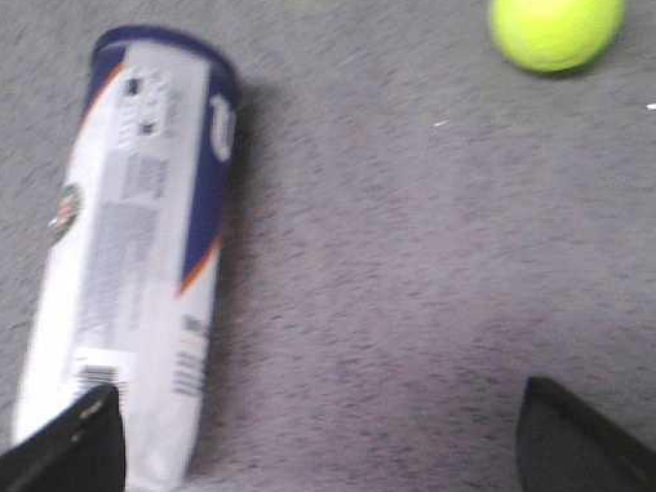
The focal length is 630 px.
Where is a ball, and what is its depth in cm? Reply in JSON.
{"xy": [555, 10], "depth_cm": 33.7}
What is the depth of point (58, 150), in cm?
38.4
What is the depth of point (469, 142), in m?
0.368
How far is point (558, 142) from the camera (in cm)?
36.4
